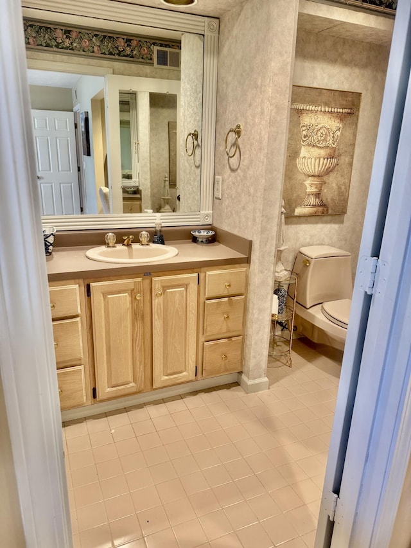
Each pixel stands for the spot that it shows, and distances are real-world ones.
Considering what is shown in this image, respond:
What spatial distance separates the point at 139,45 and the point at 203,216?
3.51 ft

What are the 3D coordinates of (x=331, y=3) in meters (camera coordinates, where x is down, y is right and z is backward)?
(-1.51, 0.70, -2.21)

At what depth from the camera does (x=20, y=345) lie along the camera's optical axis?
741 mm

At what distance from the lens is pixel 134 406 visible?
2.31m

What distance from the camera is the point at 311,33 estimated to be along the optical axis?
2.50m

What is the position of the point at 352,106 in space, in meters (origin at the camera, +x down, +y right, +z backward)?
(-1.17, 1.03, -2.75)

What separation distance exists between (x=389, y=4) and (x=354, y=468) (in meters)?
2.56

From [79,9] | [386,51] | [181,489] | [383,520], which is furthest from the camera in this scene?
[386,51]

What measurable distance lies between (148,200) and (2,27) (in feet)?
6.16

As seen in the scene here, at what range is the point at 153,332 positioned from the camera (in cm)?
219

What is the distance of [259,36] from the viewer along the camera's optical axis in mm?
2008

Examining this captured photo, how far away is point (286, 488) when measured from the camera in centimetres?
178

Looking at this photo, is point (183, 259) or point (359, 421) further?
point (183, 259)

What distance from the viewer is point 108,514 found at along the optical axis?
64.2 inches

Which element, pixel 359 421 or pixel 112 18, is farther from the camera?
pixel 112 18

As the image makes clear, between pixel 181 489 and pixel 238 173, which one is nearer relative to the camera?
pixel 181 489

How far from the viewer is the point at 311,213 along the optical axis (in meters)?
2.86

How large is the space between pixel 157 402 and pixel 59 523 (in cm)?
148

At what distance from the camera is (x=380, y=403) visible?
1.08 m

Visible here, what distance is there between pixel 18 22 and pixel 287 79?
163 centimetres

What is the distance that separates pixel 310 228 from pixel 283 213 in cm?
39

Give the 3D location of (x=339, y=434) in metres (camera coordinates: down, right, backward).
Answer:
(0.50, 0.42, -1.24)

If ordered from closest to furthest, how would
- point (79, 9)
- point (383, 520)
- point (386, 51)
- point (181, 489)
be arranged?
point (383, 520) < point (181, 489) < point (79, 9) < point (386, 51)
